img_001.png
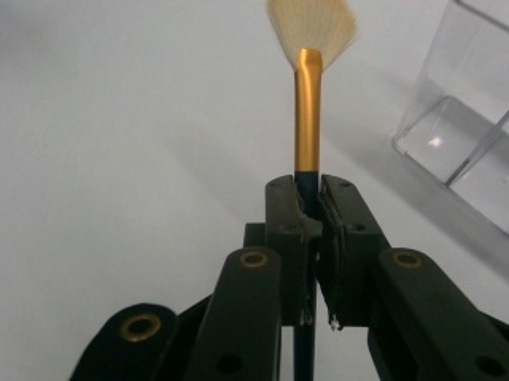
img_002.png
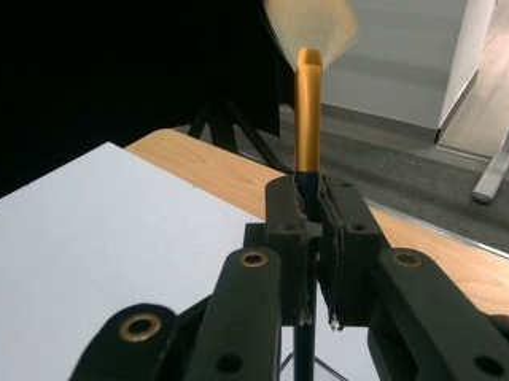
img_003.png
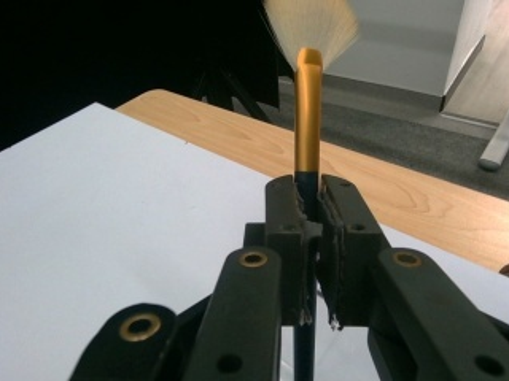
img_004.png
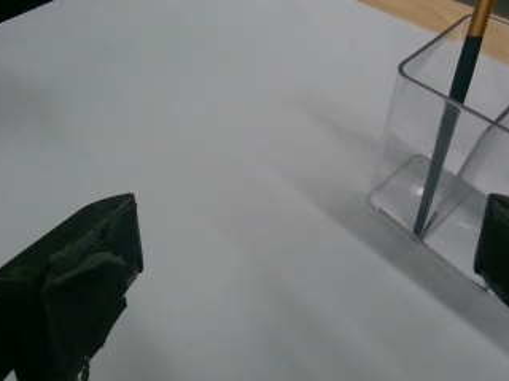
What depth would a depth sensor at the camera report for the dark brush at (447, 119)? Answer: 13.2 centimetres
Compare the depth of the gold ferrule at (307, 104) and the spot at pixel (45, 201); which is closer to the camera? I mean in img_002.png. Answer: The gold ferrule at (307, 104)
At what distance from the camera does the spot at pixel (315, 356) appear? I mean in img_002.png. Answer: 25.6 centimetres
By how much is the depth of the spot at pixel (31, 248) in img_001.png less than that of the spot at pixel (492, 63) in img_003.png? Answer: 152.4 centimetres
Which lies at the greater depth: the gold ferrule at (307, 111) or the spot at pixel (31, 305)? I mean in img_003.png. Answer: The spot at pixel (31, 305)
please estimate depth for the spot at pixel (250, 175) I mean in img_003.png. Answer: 34.3 centimetres
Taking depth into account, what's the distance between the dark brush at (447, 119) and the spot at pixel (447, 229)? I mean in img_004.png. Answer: 9.5 centimetres
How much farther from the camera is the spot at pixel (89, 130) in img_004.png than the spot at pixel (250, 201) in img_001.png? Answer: 8.5 centimetres
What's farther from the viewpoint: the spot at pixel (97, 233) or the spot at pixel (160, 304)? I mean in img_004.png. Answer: The spot at pixel (160, 304)
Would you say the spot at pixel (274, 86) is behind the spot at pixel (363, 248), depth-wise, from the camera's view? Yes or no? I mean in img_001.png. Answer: Yes
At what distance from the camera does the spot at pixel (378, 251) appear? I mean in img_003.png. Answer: 7.6 centimetres
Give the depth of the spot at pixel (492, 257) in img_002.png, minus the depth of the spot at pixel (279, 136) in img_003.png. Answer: -9.8 centimetres
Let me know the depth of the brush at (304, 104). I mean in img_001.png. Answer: 9.5 centimetres
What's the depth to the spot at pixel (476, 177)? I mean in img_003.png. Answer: 117.9 centimetres
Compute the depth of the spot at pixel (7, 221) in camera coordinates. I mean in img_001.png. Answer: 22.5 centimetres
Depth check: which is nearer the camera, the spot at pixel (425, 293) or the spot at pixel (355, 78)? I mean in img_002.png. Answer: The spot at pixel (425, 293)
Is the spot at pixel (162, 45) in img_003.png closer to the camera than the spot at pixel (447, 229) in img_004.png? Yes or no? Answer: No
